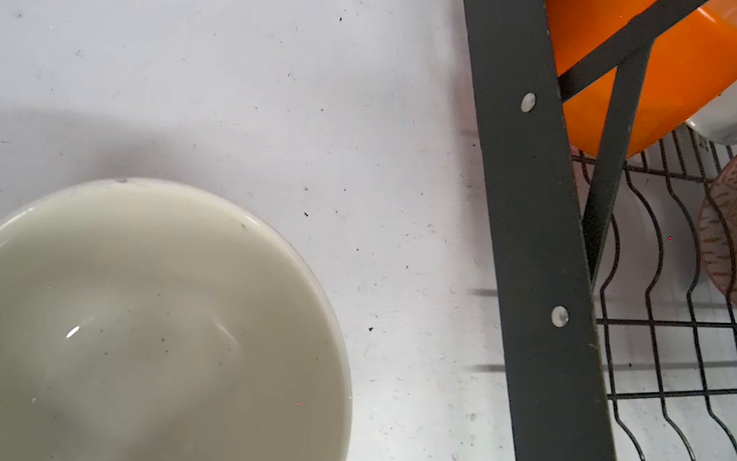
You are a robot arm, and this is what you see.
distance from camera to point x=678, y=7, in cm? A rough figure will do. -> 19
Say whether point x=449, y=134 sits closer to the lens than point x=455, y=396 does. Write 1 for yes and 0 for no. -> 0
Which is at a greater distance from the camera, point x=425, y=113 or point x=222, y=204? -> point x=425, y=113
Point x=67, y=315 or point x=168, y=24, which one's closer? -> point x=67, y=315
